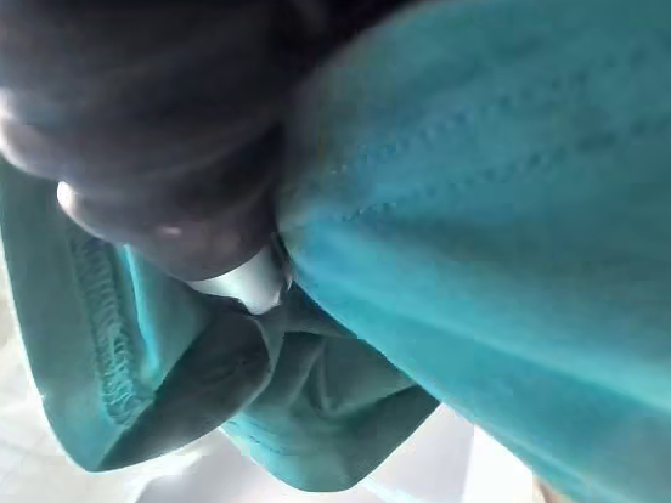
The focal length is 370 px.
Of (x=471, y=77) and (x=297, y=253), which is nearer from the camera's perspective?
(x=471, y=77)

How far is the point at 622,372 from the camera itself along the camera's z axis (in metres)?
0.069

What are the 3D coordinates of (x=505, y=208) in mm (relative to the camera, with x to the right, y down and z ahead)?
(27, -7, 62)

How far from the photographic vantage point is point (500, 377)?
0.081 meters

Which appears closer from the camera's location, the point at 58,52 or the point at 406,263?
the point at 58,52

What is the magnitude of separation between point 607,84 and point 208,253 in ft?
0.218

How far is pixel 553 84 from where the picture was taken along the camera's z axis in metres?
0.053

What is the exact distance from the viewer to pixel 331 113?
0.210 feet

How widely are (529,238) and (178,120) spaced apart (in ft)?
0.196

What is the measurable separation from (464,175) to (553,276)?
0.074ft

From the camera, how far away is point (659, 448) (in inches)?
2.78

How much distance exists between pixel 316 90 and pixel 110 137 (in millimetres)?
34

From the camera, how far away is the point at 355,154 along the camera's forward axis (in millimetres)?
69

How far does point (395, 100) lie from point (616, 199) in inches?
1.40

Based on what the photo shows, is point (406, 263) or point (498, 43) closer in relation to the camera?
point (498, 43)

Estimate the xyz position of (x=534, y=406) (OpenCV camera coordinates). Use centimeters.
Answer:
(4.0, 3.2, 7.9)

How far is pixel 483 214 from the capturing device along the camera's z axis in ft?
0.212

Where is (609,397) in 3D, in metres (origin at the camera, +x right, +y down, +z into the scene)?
(0.052, 0.028, 0.074)

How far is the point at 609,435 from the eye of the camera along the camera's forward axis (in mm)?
76

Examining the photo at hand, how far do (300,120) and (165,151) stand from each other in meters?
0.023

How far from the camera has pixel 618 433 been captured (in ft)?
0.247
